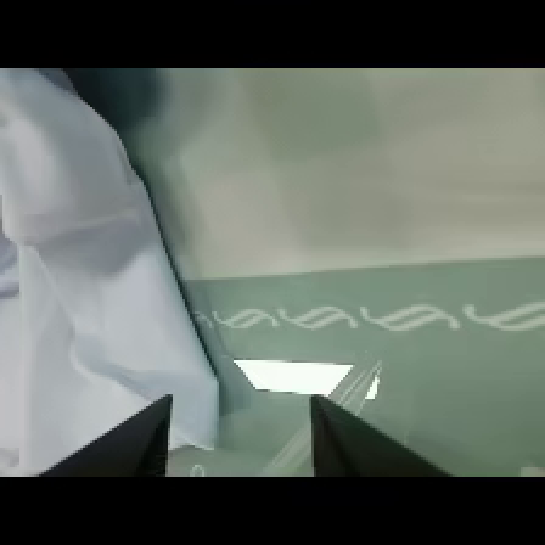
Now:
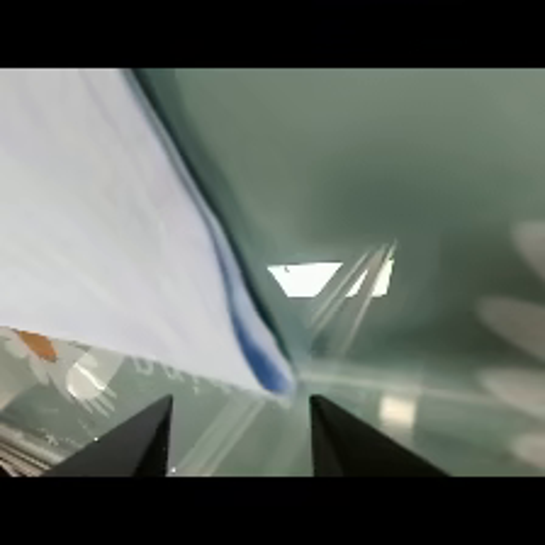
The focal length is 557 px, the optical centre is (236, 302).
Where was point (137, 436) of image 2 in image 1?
on the gripper
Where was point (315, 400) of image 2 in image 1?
on the gripper
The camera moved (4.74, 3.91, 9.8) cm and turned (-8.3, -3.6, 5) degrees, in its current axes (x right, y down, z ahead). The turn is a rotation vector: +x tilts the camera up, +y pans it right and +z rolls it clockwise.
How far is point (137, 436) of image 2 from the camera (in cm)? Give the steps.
Same point in image 1: it moves with the camera, so can't triangulate
Estimated depth ≈ 15.4 cm
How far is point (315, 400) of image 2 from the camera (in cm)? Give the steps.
Same point in image 1: it moves with the camera, so can't triangulate
Estimated depth ≈ 19.0 cm
